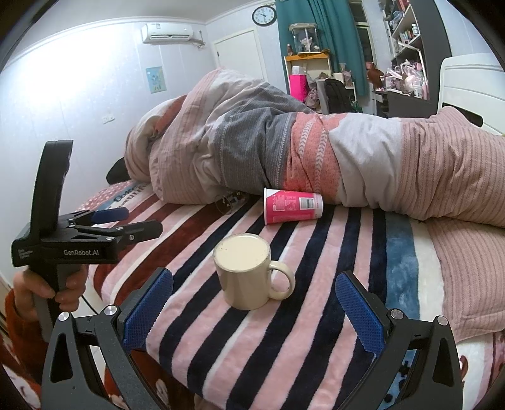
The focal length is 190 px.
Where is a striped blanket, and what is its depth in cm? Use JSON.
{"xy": [315, 315], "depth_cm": 24.6}
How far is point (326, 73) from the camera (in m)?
2.102
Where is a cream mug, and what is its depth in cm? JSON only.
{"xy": [246, 272], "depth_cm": 23.8}
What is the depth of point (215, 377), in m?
0.189
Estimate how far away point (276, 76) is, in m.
2.556
